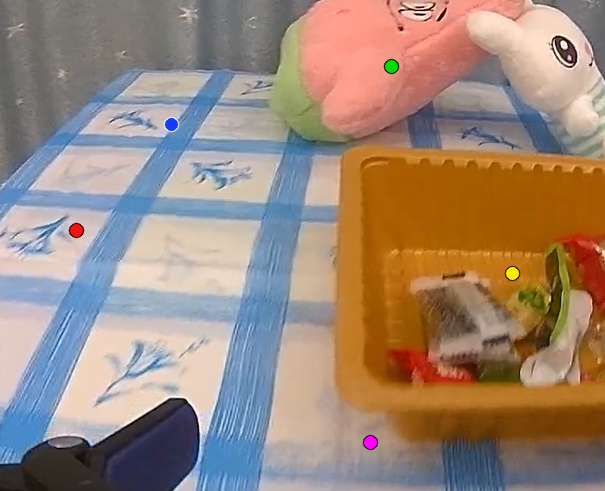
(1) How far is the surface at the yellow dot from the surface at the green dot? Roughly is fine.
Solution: 8 inches
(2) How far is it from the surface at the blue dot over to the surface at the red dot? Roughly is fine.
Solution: 8 inches
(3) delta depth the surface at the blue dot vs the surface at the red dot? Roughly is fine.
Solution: 6 inches
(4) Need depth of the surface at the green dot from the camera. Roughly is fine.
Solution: 19 inches
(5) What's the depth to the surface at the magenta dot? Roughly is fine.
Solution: 12 inches
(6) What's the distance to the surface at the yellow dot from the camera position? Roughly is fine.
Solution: 16 inches
